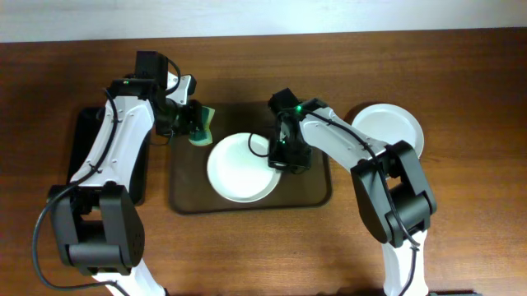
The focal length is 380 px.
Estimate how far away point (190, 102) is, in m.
0.78
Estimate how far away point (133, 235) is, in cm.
49.6
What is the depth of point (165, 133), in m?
0.79
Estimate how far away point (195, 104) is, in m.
0.77
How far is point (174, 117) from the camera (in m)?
0.74
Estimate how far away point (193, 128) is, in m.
0.77
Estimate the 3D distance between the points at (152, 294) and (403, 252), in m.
0.42
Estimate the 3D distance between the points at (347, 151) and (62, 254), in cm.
41.5
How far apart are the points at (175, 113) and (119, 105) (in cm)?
16.7
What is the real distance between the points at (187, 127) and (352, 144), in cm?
35.5
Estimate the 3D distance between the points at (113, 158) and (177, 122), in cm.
25.6
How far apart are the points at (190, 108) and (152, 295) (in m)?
0.36
